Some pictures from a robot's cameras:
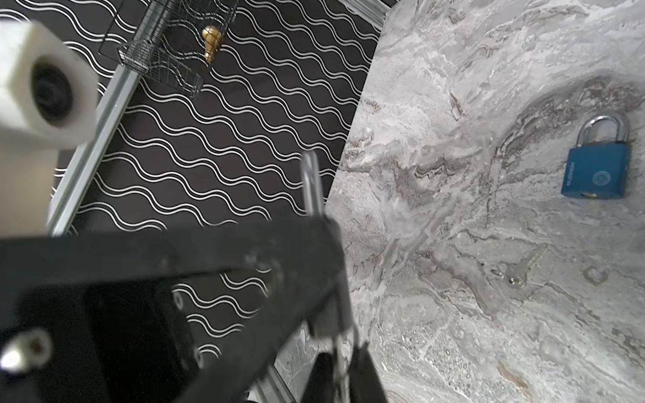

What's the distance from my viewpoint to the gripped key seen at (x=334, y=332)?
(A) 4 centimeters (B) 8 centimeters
(B) 8 centimeters

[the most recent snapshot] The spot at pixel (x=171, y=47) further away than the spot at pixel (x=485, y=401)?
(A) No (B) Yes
(B) Yes

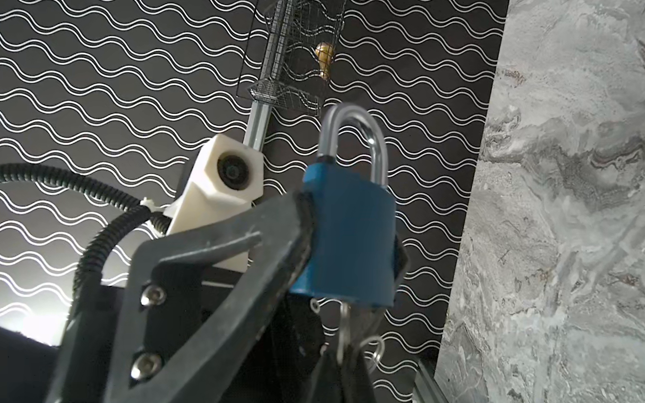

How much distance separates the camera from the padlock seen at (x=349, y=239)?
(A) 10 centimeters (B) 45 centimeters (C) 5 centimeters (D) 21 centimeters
(A) 10 centimeters

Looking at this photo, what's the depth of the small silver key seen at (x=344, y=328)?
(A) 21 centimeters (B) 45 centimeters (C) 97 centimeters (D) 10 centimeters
(D) 10 centimeters

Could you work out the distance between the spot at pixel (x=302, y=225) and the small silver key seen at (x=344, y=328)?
3 centimeters

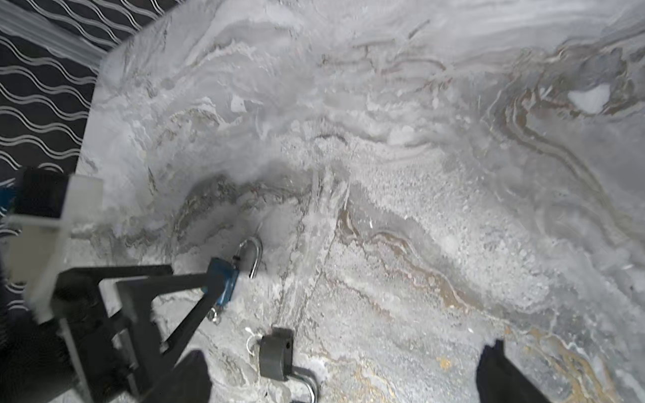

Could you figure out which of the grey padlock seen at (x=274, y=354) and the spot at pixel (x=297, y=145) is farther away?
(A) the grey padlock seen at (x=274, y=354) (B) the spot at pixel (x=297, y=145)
(B) the spot at pixel (x=297, y=145)

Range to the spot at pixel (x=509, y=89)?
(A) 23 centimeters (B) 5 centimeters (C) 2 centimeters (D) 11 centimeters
(A) 23 centimeters

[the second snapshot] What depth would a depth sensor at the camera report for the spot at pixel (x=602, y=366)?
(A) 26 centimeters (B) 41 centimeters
(A) 26 centimeters

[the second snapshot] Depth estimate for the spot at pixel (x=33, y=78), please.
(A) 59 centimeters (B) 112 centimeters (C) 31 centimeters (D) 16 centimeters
(A) 59 centimeters

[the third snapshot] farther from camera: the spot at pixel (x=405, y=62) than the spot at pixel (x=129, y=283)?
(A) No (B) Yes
(B) Yes

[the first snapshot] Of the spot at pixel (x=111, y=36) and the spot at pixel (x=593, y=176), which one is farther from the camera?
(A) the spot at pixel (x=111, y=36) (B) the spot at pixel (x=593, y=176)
(A) the spot at pixel (x=111, y=36)

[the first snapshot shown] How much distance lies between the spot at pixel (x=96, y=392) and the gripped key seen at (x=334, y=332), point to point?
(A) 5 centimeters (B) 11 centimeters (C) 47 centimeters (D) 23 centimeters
(A) 5 centimeters

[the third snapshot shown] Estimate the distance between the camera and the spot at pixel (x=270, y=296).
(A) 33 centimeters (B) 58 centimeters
(A) 33 centimeters

